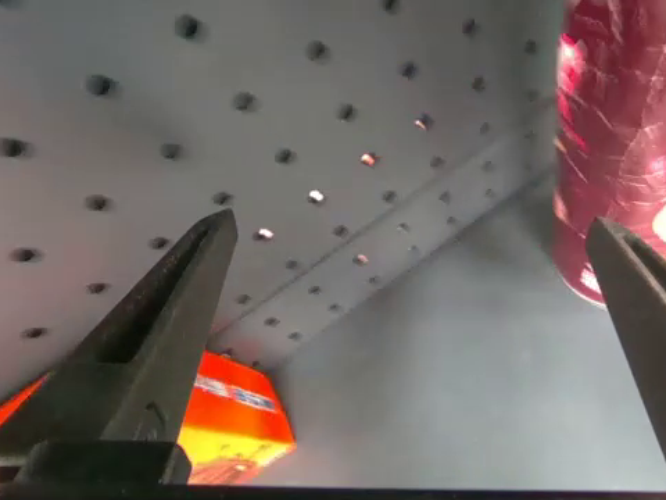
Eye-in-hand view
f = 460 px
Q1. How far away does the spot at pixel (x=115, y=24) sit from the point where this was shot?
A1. 11.0 cm

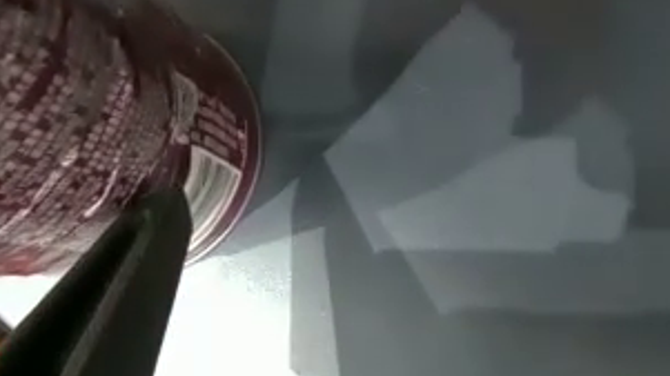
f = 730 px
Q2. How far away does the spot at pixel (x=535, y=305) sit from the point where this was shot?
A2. 18.6 cm

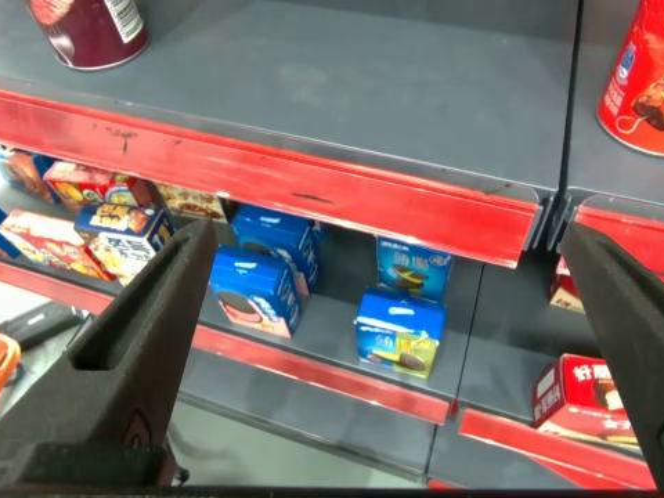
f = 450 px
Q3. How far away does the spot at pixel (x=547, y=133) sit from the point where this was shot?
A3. 25.6 cm

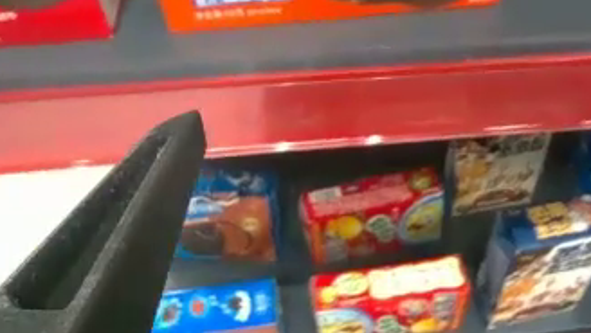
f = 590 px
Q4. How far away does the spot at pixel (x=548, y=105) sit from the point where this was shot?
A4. 29.8 cm

